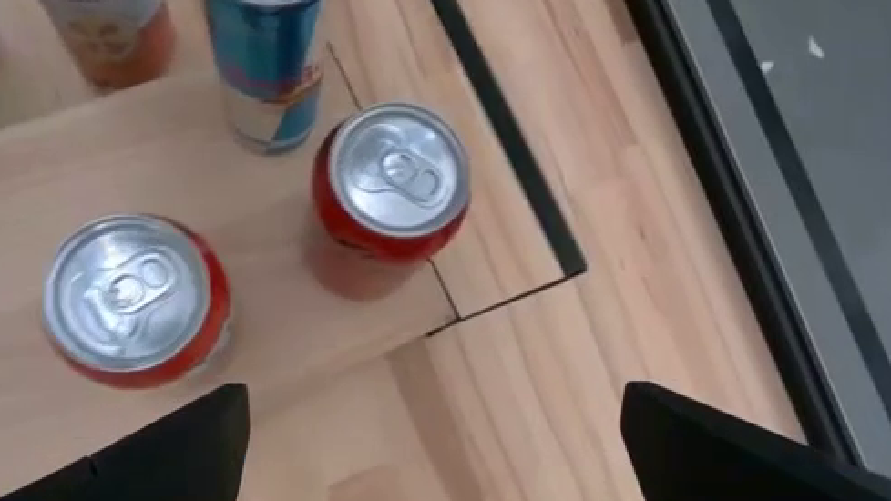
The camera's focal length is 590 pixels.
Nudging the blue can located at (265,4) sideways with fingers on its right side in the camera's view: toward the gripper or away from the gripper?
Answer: Away from the gripper
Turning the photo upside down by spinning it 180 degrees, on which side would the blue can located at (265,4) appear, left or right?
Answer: Right
